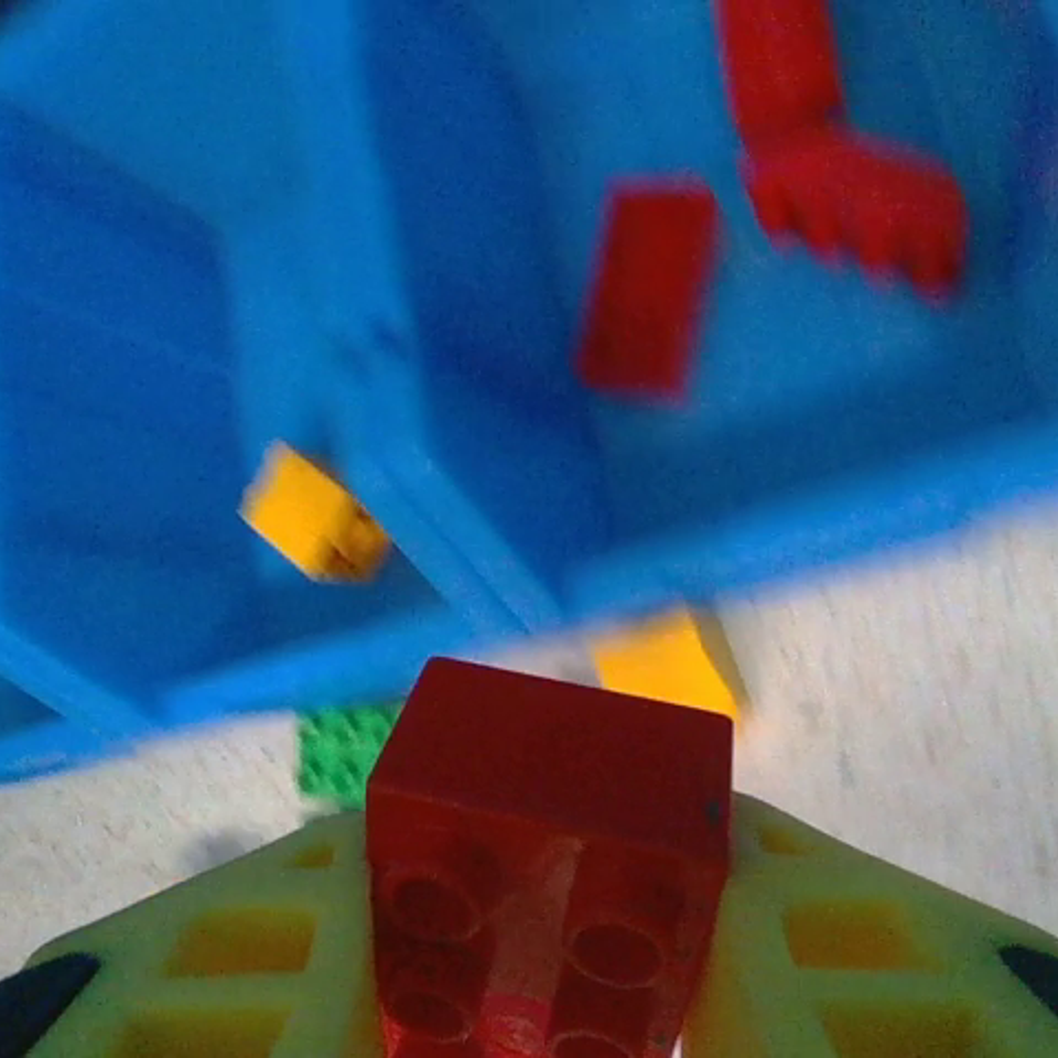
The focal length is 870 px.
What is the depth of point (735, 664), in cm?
26.1
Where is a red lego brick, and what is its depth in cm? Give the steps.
Location: (552, 816)
Edge pixels: (370, 857), (727, 866)
Size in the image = √((727 - 370)² + (866 - 857)²) = 357 px
Real size ≈ 3.1 cm
Depth = focal length · real size / size in the image = 870 · 3.1 / 357 = 7.6 cm
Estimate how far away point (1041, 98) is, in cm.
16.1
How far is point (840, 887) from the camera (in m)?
0.072
